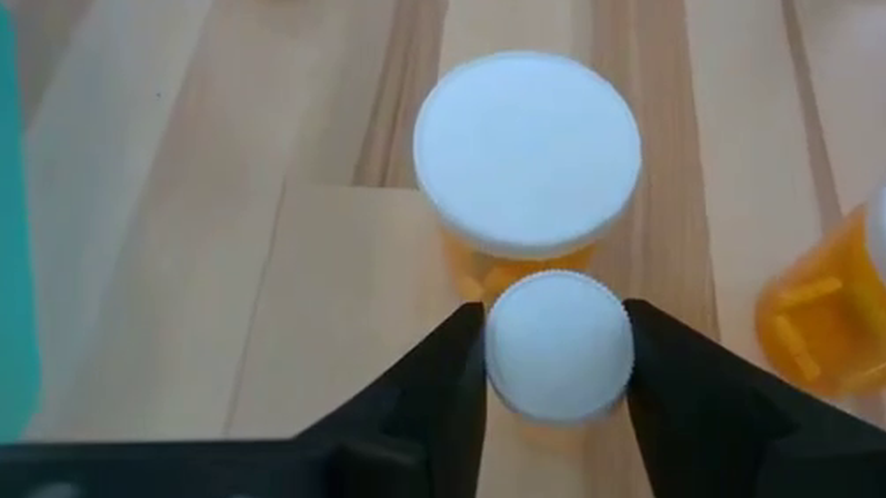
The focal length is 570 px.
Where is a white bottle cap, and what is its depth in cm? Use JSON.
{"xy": [526, 135], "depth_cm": 11.1}
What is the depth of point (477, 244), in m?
0.10
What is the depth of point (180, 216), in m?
0.17
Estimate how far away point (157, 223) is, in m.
0.17
